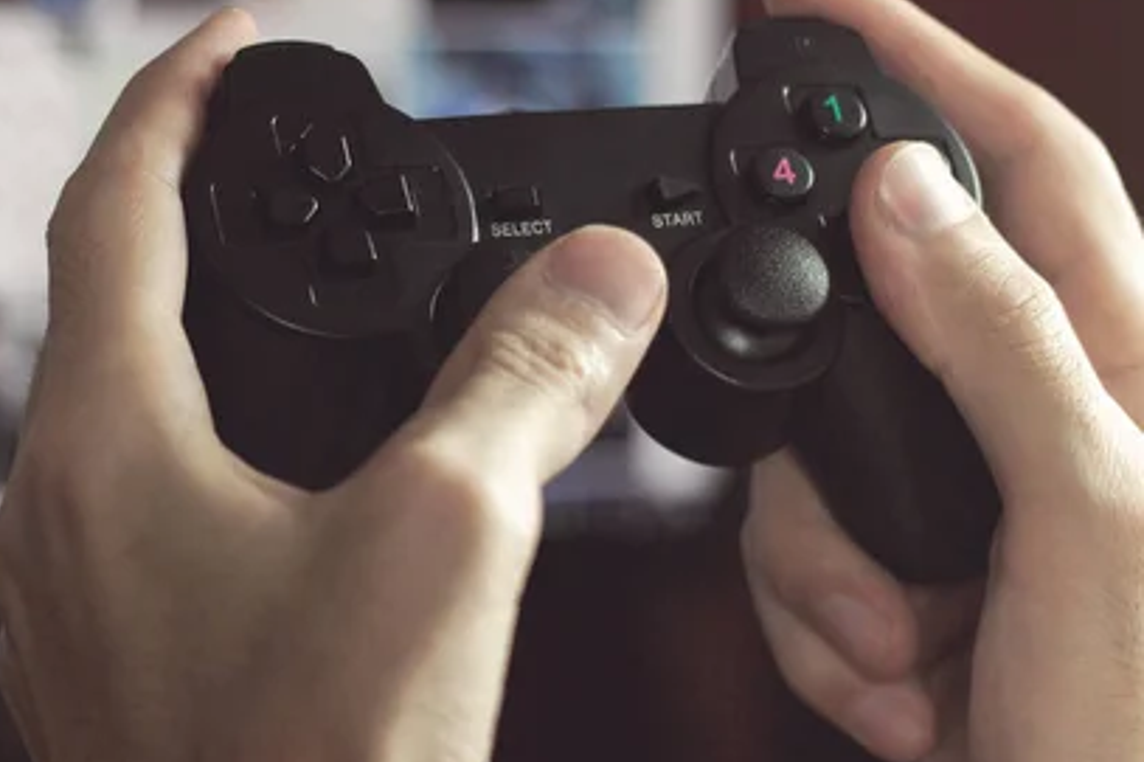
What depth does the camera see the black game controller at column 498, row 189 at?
56.5 centimetres

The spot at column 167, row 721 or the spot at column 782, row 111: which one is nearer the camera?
the spot at column 167, row 721

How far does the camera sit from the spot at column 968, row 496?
55.2 centimetres

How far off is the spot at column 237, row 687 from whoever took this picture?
48.0 centimetres

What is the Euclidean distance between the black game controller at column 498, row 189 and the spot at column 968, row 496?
10.4 centimetres

